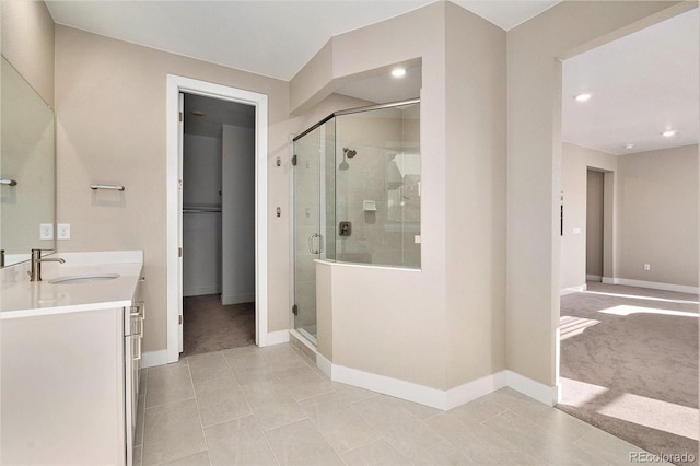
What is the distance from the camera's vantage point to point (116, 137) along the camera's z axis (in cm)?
266

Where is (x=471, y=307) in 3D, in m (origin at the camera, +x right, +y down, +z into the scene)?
(0.86, 0.53, 2.26)

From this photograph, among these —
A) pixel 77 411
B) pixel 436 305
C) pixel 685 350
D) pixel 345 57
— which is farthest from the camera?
pixel 685 350

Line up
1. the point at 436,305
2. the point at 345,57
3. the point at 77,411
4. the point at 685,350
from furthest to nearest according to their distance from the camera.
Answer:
the point at 685,350, the point at 345,57, the point at 436,305, the point at 77,411

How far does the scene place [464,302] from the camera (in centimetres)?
222

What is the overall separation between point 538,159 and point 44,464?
10.0 feet

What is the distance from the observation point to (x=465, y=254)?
2.22m

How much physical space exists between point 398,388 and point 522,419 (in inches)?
30.6

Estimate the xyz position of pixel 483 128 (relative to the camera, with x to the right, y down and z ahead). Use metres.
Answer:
(0.97, -0.76, 2.32)

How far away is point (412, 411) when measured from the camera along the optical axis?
207 cm

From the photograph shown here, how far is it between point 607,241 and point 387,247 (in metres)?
6.75

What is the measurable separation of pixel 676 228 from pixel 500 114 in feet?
20.6

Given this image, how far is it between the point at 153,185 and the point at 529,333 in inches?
128

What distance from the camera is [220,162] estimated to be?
19.1ft

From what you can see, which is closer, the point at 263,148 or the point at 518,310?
the point at 518,310

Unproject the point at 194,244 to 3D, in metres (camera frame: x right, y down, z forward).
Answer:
(-2.76, 0.20, 5.67)

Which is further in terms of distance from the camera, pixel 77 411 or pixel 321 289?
pixel 321 289

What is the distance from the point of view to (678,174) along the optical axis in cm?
603

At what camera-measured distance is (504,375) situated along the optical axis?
2.41 metres

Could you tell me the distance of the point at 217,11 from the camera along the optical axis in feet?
7.50

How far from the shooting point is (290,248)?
3426 millimetres

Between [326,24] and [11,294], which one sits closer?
[11,294]

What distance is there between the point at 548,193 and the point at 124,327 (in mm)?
2569
